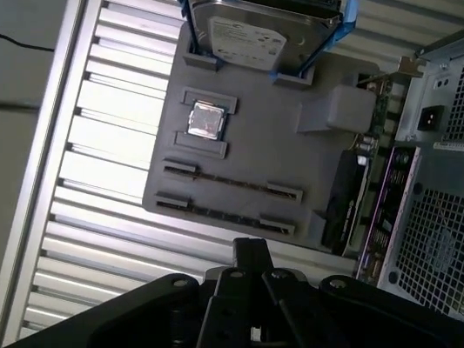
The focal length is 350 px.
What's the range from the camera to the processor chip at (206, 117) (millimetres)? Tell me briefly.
The processor chip at (206, 117) sits 349 millimetres from the camera.
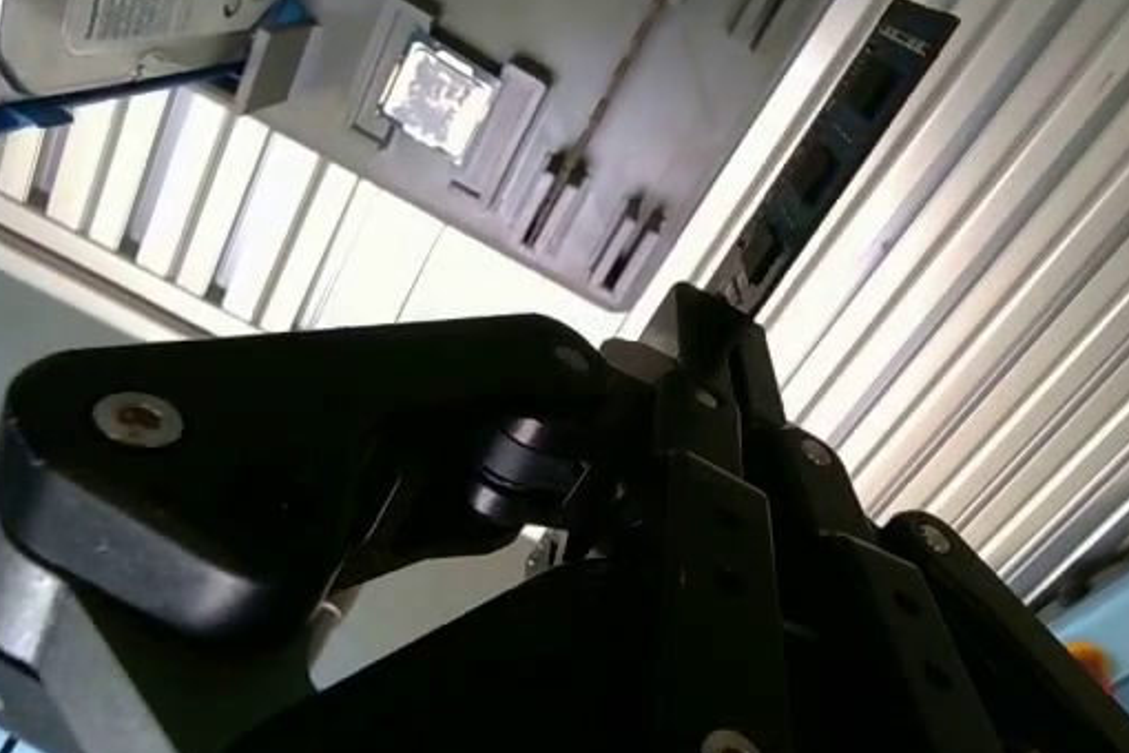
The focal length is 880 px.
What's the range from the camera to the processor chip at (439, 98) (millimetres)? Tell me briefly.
The processor chip at (439, 98) sits 328 millimetres from the camera.
